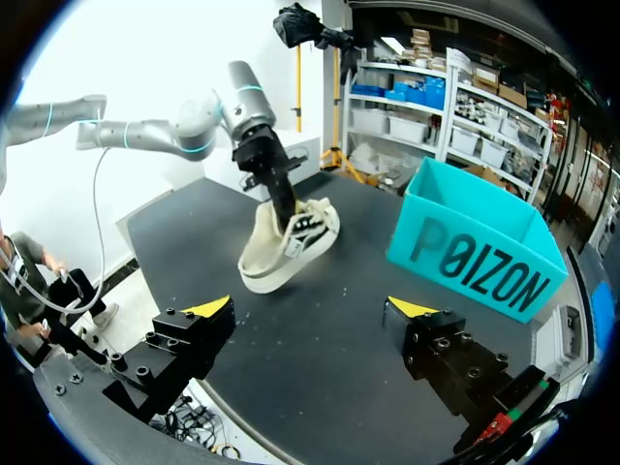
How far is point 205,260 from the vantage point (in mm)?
399

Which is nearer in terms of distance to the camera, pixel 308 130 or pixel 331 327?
pixel 331 327

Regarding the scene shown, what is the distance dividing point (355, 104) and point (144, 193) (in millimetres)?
2388

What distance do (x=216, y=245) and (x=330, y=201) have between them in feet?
1.09

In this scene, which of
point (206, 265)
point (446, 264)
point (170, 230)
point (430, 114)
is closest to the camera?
point (446, 264)

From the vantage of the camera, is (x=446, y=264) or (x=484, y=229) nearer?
(x=484, y=229)

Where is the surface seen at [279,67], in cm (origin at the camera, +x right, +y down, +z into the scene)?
(-31.5, -160.5, 153.9)

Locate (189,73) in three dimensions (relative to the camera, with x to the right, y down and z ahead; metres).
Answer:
(-0.908, -1.166, 0.980)

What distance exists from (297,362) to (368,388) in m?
0.11

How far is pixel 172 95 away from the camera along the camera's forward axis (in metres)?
0.98

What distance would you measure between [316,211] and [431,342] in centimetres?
33.3

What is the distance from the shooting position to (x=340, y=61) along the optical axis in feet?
5.35

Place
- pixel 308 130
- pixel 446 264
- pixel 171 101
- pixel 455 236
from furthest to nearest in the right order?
pixel 308 130 → pixel 171 101 → pixel 446 264 → pixel 455 236

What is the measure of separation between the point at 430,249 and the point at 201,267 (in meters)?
0.45

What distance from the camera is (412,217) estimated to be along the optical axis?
1.050ft

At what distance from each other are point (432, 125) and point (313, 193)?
1.97 metres

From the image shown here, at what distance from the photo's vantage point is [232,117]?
0.32 metres

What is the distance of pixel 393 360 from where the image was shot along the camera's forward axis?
0.778ft

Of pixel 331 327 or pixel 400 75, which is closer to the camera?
pixel 331 327

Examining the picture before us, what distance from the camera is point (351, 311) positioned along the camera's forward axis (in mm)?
311

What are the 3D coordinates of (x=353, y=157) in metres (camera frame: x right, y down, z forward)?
(0.554, -0.966, 2.577)

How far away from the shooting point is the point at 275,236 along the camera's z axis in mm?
379

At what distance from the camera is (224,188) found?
663mm
